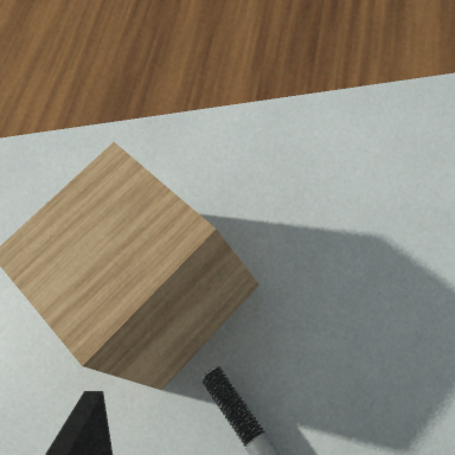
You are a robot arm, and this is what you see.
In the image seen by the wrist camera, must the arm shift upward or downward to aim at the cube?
Up, toward the cube.
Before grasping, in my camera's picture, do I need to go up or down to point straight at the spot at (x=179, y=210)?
It's up.
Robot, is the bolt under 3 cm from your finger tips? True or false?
False.
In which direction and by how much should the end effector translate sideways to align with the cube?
It's 4.6 cm left.
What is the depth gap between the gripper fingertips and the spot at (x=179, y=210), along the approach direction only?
About 4.7 cm.
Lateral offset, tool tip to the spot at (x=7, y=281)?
11.6 cm left, more or less.
